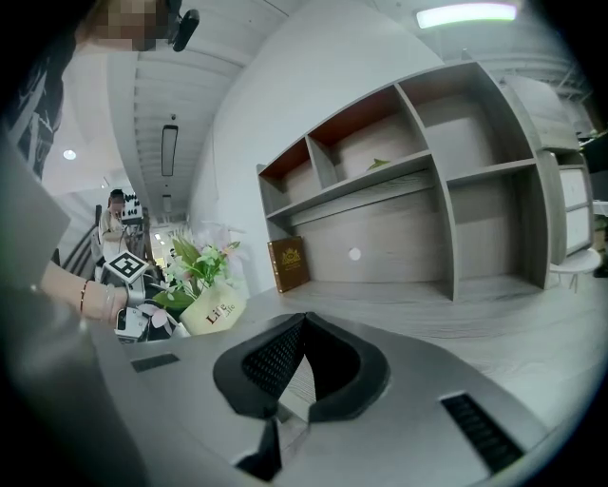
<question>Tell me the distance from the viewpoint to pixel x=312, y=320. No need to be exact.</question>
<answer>About 9 centimetres</answer>
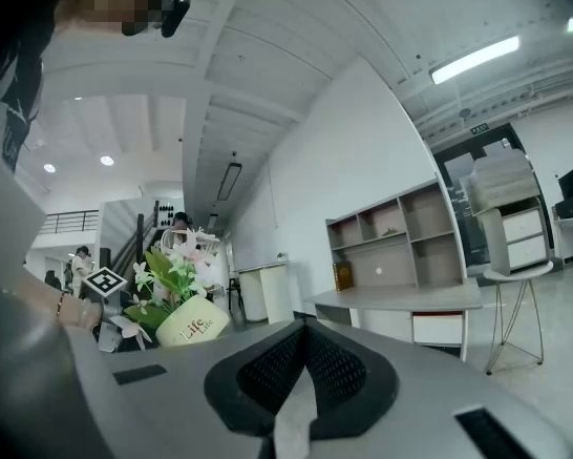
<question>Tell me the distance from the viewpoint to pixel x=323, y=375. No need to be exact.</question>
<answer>About 7 centimetres</answer>
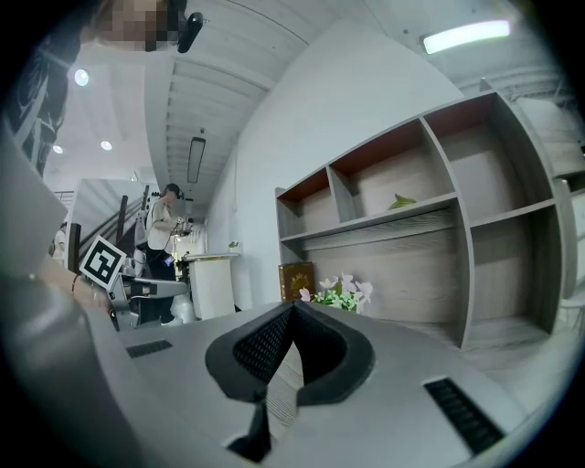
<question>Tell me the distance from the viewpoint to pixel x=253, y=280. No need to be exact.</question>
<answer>About 118 centimetres</answer>
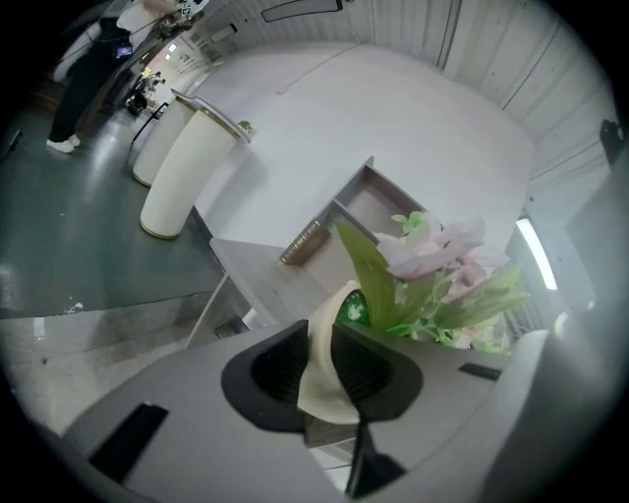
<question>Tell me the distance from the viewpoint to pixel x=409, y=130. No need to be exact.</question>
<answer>About 18 centimetres</answer>
